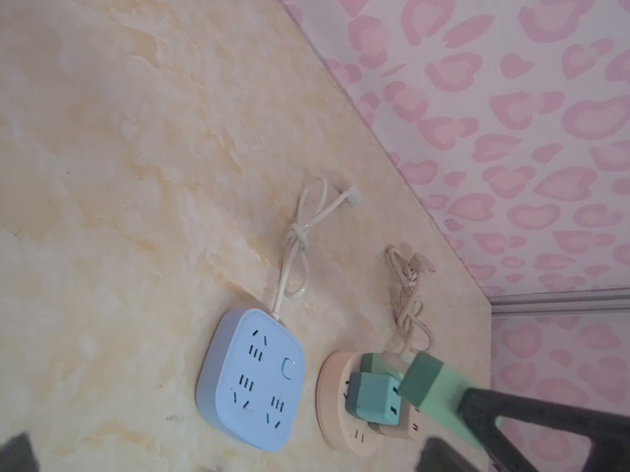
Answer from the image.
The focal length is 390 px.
[INFO] sensor-to-point at (209, 332) distance (mm): 335
[INFO] distance camera to the point at (182, 460) (mm): 295
[INFO] the point at (478, 182) distance from lens (mm): 745
[INFO] the point at (553, 183) camera distance (mm): 723
